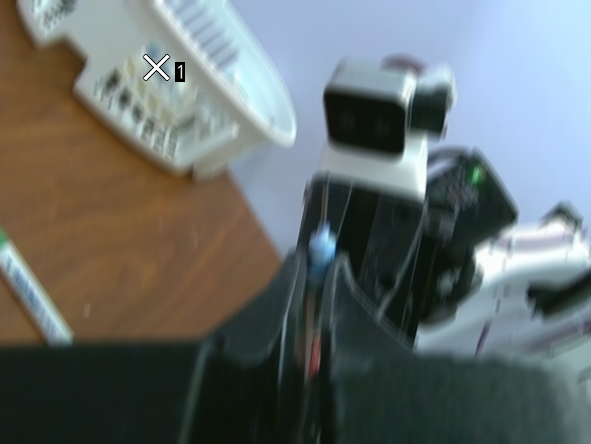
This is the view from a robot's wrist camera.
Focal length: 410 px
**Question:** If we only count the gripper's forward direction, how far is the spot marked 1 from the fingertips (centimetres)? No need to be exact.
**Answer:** 33 centimetres.

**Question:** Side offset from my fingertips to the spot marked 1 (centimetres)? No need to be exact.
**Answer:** Left: 19 centimetres.

